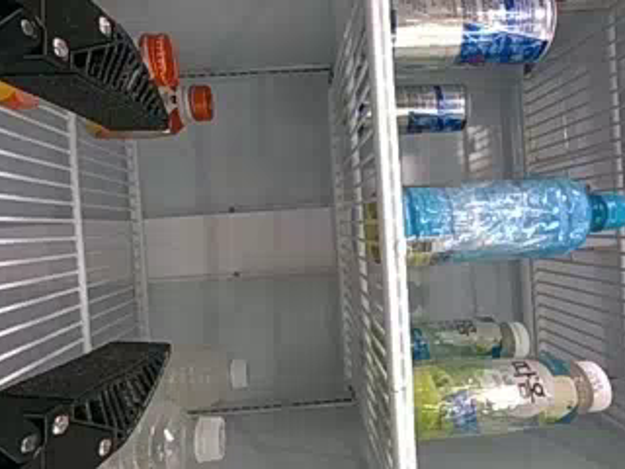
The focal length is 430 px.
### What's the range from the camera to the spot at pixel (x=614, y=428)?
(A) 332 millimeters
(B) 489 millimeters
B

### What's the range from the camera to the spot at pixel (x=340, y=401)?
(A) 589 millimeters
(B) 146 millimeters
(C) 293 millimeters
A

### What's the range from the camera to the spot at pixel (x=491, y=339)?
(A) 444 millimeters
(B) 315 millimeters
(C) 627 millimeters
A

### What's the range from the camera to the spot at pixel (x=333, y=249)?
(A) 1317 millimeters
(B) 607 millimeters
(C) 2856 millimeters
B

